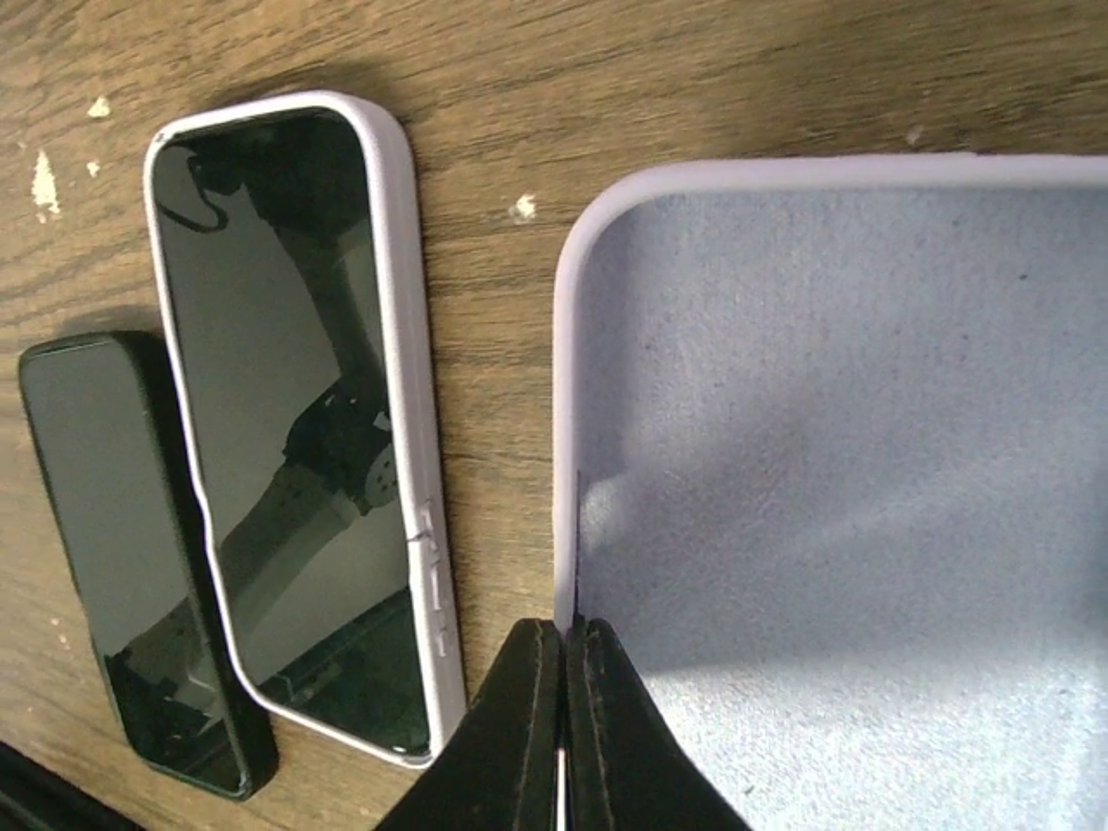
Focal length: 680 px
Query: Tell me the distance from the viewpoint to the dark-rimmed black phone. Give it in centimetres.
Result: 21.3
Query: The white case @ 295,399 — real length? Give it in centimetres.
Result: 15.2
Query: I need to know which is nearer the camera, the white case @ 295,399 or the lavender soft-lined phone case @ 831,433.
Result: lavender soft-lined phone case
